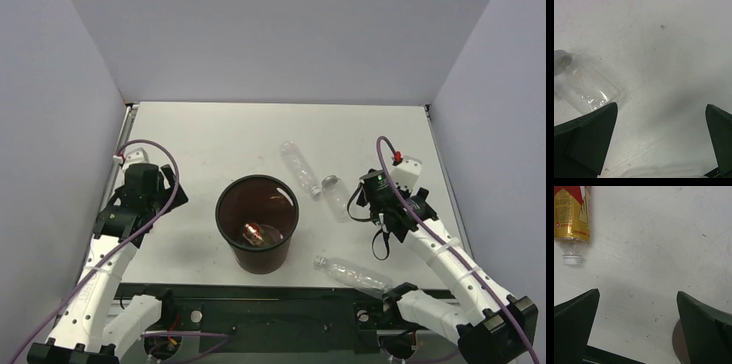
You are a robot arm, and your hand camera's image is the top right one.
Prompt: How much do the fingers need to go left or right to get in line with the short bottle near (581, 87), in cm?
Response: Left 16.1 centimetres.

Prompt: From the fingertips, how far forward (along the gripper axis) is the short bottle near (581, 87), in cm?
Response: 10.6 centimetres.

